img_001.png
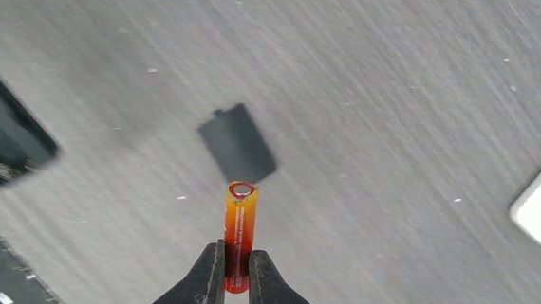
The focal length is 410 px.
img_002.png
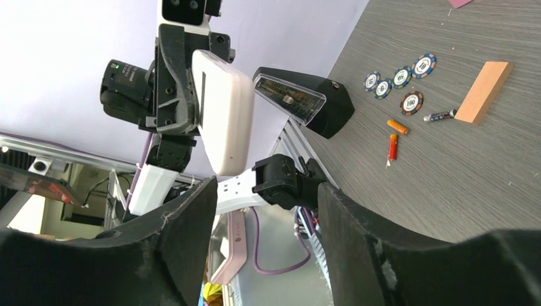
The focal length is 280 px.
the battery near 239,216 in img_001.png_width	1 centimeter
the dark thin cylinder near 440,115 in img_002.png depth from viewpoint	37 centimeters
